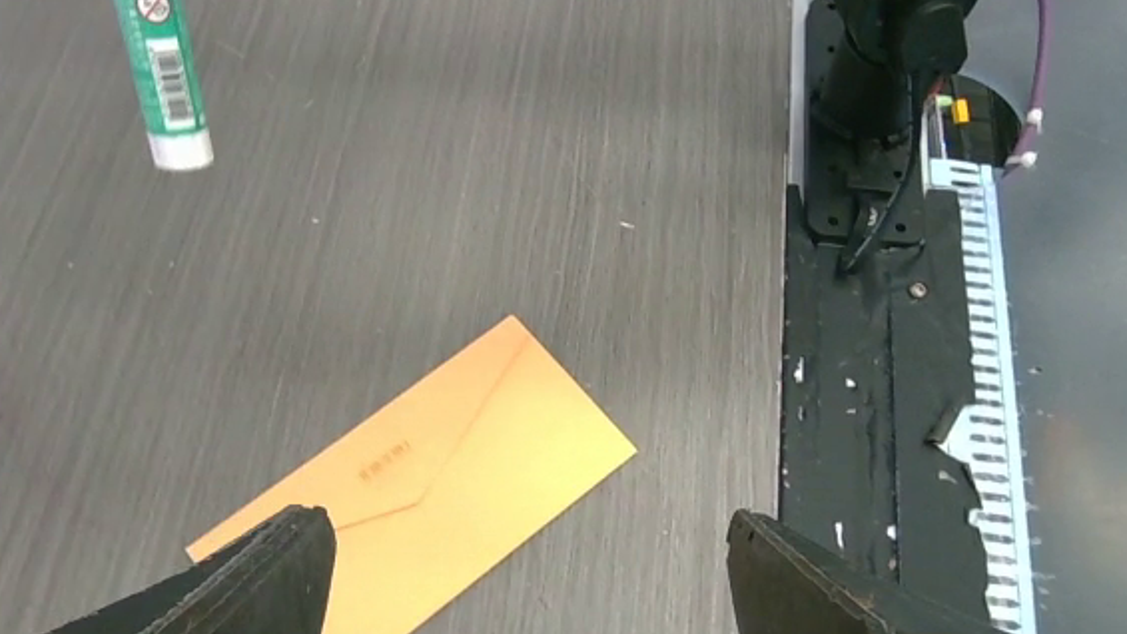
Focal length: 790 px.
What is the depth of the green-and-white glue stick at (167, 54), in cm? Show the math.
Physical size ~ 1.9 cm
Edges: (129, 62), (190, 50)
Apparent size = sqrt((190 - 129)**2 + (62 - 50)**2) = 62 px
Depth = focal length * physical size / apparent size = 790 * 1.9 / 62 = 24.2 cm
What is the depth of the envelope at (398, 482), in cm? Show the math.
Physical size ~ 10.8 cm
Edges: (357, 427), (472, 582)
Apparent size = sqrt((472 - 357)**2 + (582 - 427)**2) = 193 px
Depth = focal length * physical size / apparent size = 790 * 10.8 / 193 = 44.2 cm
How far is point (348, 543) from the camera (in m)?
0.407
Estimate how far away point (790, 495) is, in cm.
41.4
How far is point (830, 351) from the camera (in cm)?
44.4
